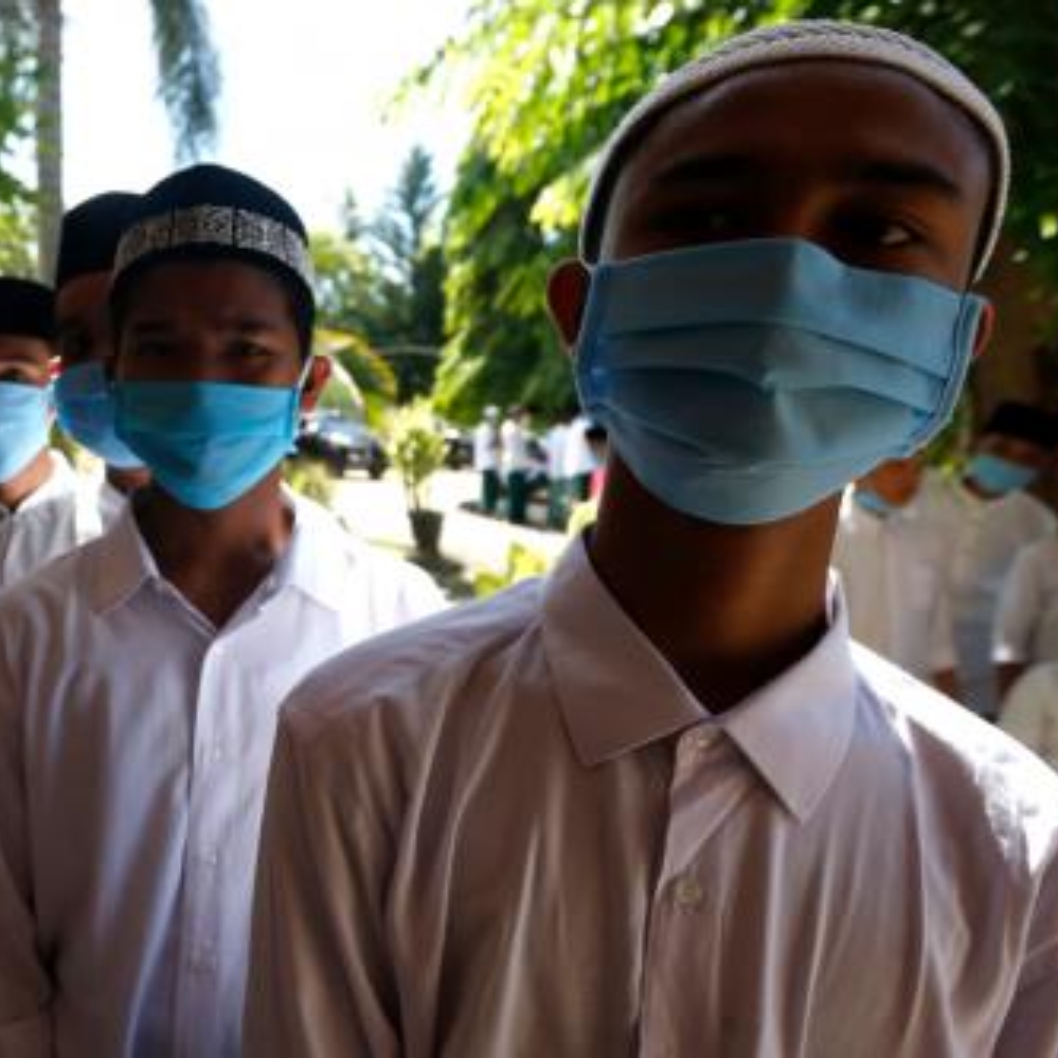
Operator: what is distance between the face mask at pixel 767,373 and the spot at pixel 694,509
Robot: Around 61 mm.
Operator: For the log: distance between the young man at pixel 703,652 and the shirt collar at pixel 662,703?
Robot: Around 35 mm.
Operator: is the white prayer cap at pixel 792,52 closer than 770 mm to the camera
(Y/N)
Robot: Y.
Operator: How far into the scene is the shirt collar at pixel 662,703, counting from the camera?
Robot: Around 473 mm.
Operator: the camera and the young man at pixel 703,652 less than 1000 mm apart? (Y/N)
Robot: Y.
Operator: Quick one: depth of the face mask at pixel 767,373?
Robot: Around 457 mm.
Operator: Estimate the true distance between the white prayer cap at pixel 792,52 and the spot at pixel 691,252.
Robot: Around 88 mm.
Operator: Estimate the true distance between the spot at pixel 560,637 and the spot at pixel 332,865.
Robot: Around 135 mm.
